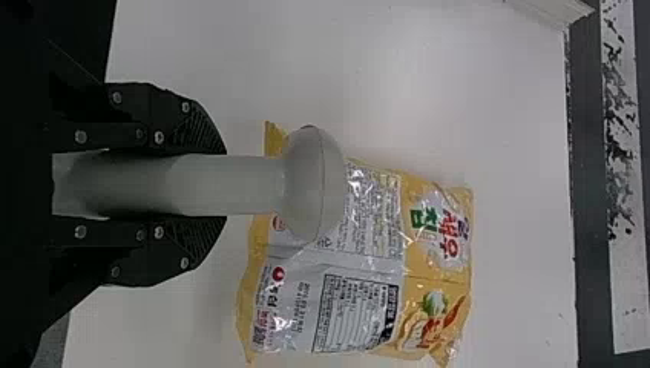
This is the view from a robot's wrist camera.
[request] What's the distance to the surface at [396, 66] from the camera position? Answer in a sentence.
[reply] I'd estimate 0.38 m.
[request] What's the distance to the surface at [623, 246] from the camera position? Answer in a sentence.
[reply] I'd estimate 1.94 m.
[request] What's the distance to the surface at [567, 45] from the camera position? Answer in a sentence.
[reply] I'd estimate 1.89 m.
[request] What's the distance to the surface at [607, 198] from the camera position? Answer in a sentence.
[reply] I'd estimate 1.91 m.
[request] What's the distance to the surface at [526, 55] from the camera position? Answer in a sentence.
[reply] I'd estimate 0.48 m.
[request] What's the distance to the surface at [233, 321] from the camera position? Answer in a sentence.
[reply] I'd estimate 0.28 m.
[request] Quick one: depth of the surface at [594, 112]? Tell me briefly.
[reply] About 1.93 m.
